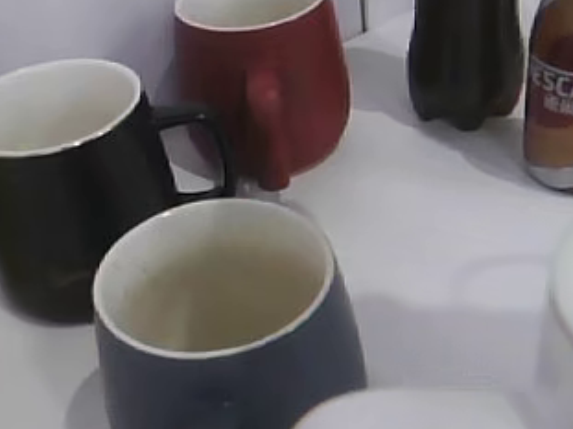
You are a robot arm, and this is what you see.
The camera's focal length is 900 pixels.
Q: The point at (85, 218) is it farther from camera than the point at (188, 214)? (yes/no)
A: Yes
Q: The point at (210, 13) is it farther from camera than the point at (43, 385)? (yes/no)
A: Yes
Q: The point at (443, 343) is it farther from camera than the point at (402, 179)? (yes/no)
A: No
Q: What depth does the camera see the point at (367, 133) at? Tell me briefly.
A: Looking through the camera, the point at (367, 133) is about 50.4 cm away.
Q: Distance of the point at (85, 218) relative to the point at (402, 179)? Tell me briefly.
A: The straight-line distance between the point at (402, 179) and the point at (85, 218) is 17.0 cm.
